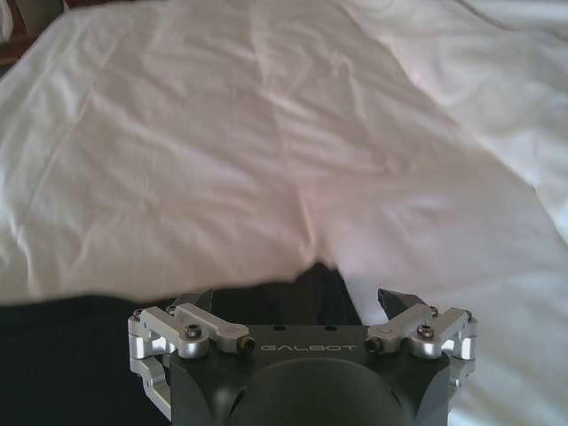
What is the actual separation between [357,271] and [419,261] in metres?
0.063

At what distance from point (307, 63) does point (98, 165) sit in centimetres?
44.5

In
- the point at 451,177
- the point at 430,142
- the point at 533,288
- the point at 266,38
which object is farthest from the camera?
the point at 266,38

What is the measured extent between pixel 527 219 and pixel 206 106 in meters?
0.543

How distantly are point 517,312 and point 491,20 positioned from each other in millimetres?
534

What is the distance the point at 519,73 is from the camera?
0.452m

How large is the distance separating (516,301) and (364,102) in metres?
0.399

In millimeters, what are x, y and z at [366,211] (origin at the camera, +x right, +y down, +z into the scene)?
(102, -5, 410)

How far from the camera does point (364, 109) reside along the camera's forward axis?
1.910 feet

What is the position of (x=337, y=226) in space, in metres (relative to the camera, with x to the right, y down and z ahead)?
(0.067, 0.012, 0.406)

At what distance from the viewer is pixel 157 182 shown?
1.736ft

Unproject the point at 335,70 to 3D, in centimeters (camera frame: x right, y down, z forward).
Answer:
(11.0, -28.7, 68.0)

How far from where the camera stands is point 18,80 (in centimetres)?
92.5

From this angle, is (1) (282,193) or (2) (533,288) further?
(1) (282,193)

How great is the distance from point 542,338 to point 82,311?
1.420 feet

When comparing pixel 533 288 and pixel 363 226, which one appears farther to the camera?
pixel 363 226

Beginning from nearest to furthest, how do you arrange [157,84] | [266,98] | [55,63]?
[266,98] → [157,84] → [55,63]

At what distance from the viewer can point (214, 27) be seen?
3.179 feet

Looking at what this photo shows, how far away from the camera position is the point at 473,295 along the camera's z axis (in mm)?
321

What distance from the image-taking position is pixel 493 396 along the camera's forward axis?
0.880ft

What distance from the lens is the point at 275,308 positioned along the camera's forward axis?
33.6cm

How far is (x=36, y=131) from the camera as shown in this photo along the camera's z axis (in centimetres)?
68.2

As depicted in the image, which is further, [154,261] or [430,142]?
[430,142]
